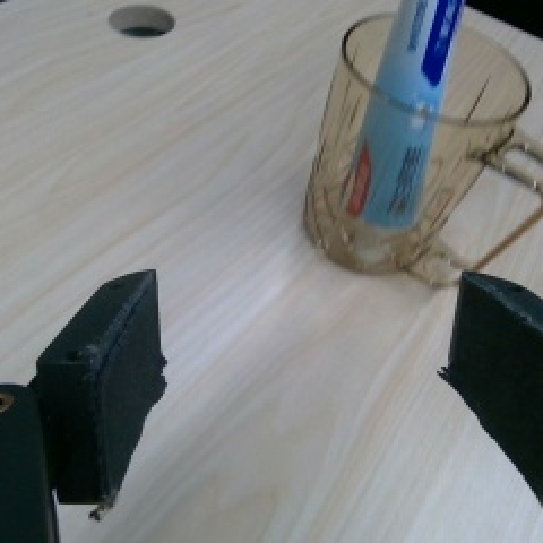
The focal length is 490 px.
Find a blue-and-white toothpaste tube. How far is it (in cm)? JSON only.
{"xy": [390, 166], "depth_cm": 19.9}
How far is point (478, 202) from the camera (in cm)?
30.2
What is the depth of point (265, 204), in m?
0.28
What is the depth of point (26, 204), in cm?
25.4
